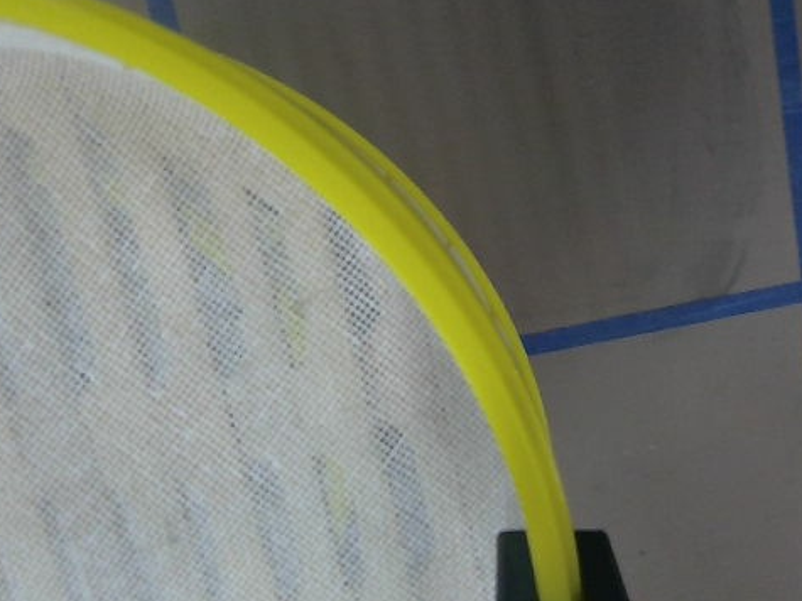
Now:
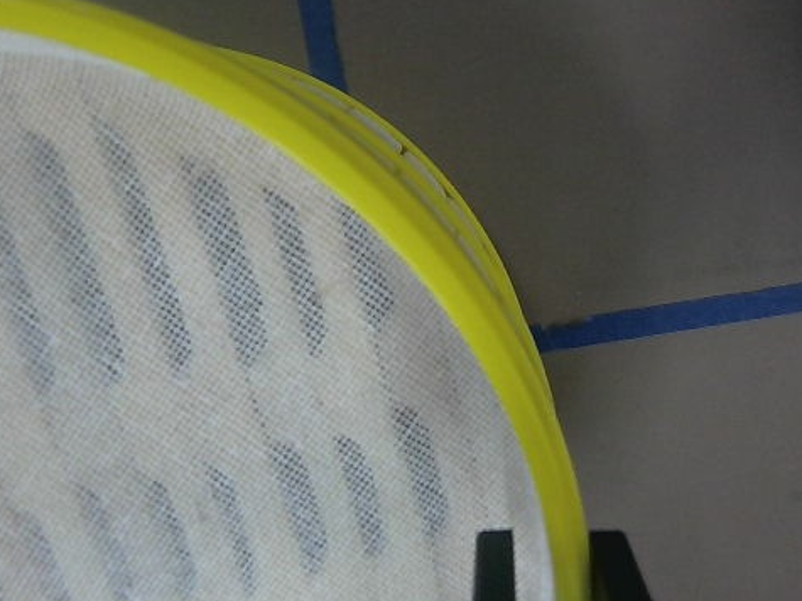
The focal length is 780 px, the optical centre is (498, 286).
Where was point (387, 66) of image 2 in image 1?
hidden
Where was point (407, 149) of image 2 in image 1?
hidden
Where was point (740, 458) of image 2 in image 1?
hidden
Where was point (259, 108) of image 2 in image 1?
moved
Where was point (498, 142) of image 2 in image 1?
hidden
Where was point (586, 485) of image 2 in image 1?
hidden
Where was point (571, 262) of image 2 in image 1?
hidden
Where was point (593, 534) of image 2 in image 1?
on the gripper
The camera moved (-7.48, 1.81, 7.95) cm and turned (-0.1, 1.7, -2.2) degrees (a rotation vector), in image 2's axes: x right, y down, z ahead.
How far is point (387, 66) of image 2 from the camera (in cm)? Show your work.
In image 1: hidden, so can't triangulate
Estimated depth: about 23.3 cm
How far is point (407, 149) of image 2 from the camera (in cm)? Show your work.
In image 1: hidden, so can't triangulate
Estimated depth: about 22.5 cm
